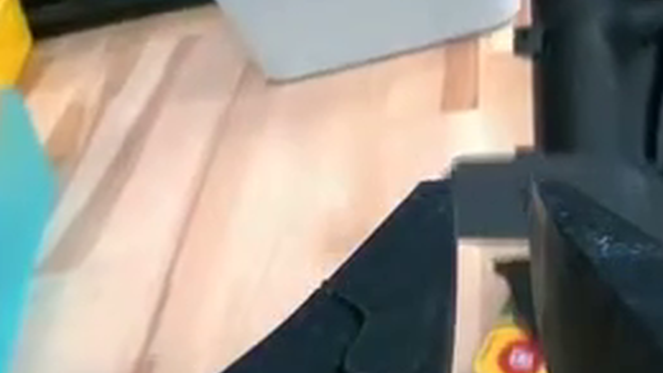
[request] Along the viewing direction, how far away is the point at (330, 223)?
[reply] 43.7 cm
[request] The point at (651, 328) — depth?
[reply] 6.7 cm
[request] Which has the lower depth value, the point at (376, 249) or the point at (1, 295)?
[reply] the point at (376, 249)
